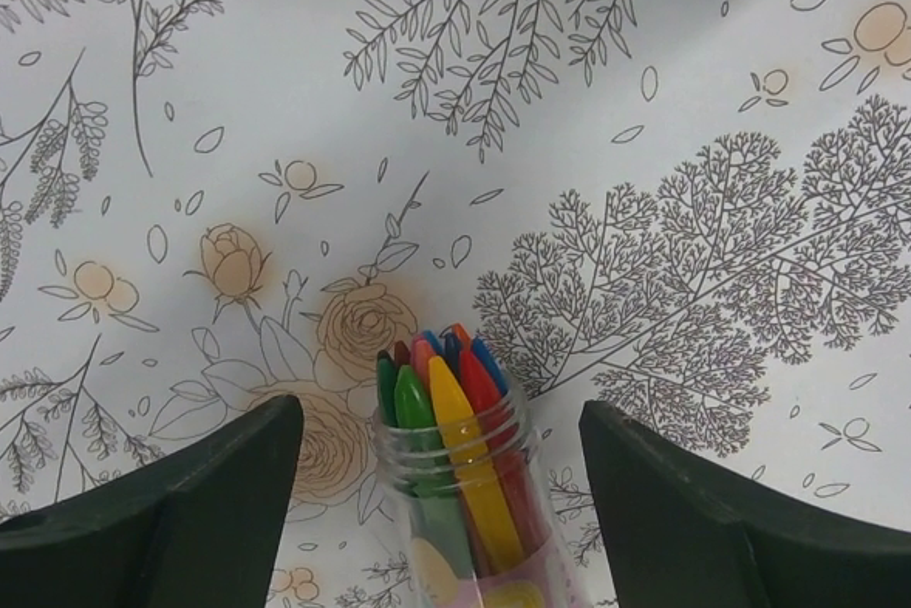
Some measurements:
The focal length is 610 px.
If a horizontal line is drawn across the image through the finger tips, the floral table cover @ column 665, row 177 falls above it.
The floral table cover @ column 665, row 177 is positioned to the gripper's right.
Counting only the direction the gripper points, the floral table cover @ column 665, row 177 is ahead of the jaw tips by 1.8 in.
